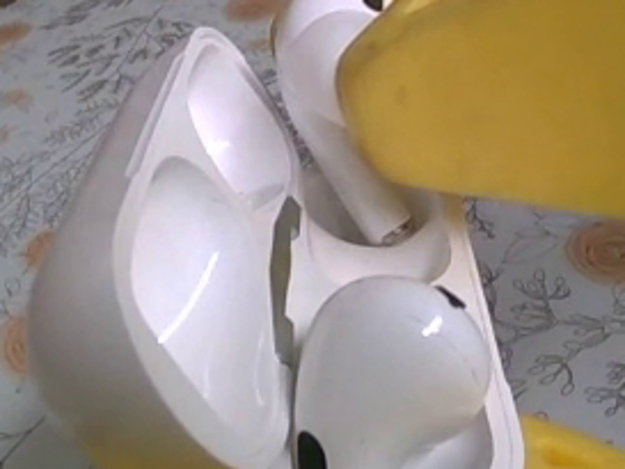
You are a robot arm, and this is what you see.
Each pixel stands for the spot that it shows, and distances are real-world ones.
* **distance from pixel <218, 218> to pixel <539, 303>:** 271 mm
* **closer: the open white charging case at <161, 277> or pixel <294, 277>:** the open white charging case at <161, 277>
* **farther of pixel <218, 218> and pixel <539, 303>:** pixel <539, 303>
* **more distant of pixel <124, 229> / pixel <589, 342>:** pixel <589, 342>
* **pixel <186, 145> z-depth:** 82 mm
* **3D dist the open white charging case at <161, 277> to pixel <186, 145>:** 20 mm
